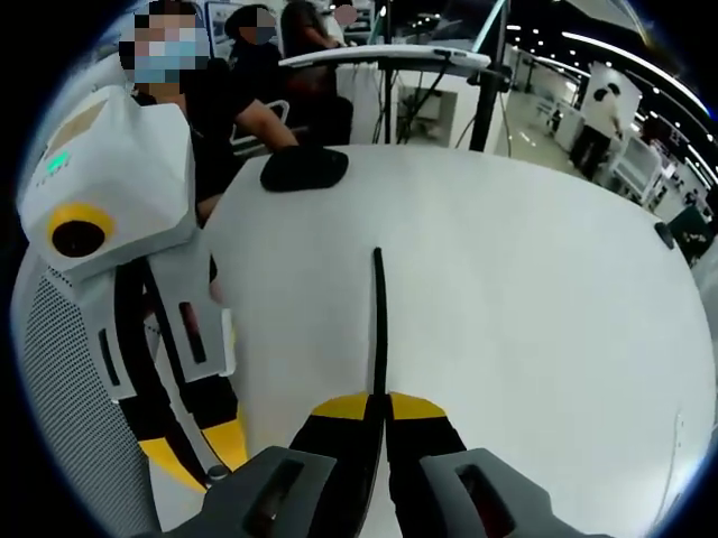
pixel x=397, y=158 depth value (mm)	267
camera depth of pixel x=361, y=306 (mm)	157
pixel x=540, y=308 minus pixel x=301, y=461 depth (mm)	105
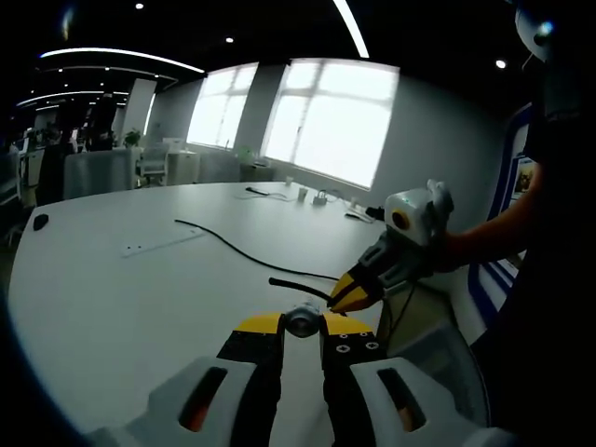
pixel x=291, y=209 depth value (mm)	1138
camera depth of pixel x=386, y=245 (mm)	250
